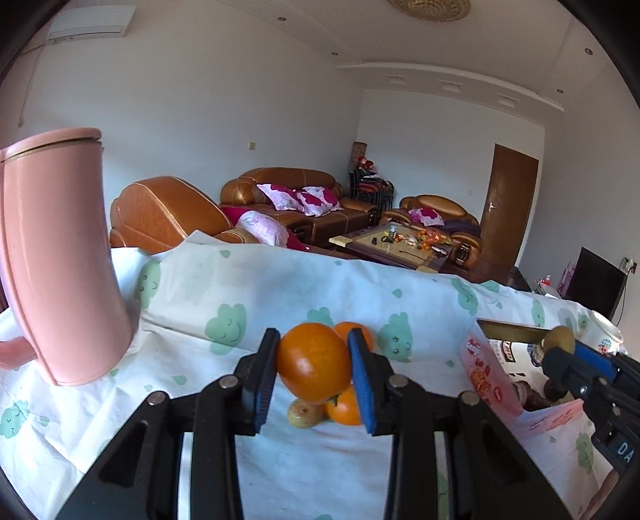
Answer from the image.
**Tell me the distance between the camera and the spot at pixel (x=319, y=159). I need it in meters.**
Approximately 3.563 m.

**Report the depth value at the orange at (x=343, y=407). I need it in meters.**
Approximately 0.163 m.

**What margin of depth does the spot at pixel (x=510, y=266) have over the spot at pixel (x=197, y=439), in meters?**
Approximately 3.327 m.

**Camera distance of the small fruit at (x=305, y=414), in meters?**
Approximately 0.156 m.

